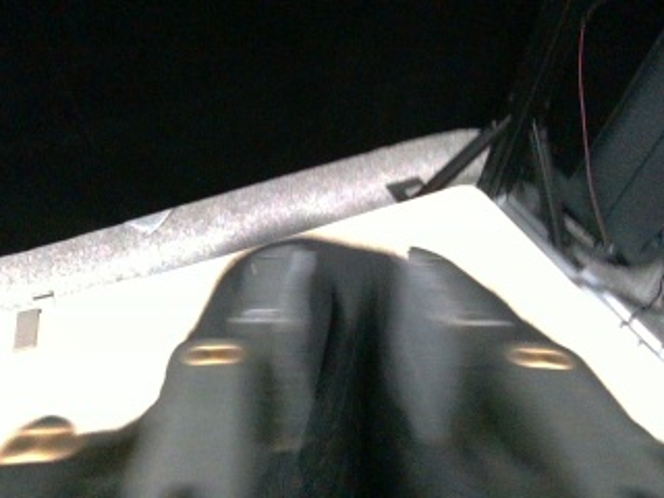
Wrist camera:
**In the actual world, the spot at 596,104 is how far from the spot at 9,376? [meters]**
They're about 1.375 meters apart.

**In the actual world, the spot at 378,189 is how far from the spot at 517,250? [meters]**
They're about 0.931 meters apart.

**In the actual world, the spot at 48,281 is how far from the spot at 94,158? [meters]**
They're about 0.431 meters apart.

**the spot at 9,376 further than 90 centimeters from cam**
No

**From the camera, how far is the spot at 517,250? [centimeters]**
Close to 50.3 centimeters.

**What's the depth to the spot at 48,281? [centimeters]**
I'd say 118.2 centimeters.

